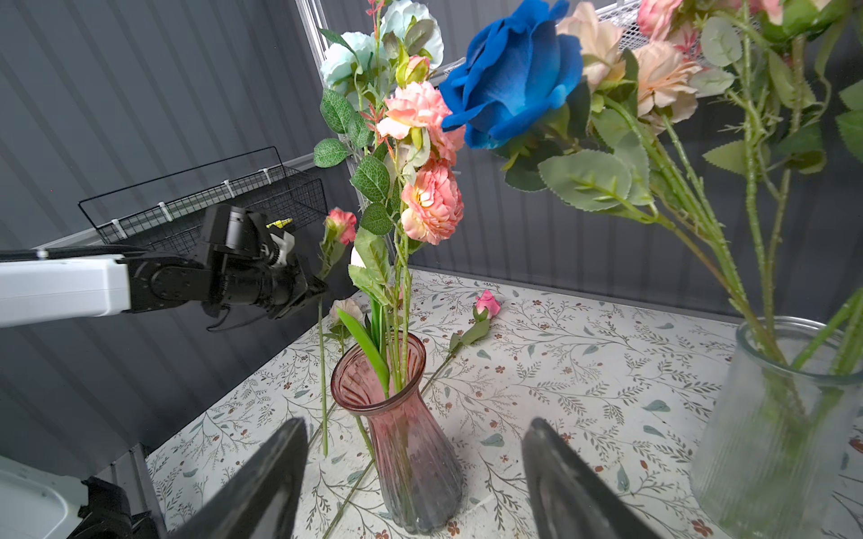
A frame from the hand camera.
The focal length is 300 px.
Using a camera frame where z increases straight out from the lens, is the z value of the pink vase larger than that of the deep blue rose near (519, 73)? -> yes
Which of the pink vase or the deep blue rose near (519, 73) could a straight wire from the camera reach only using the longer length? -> the pink vase
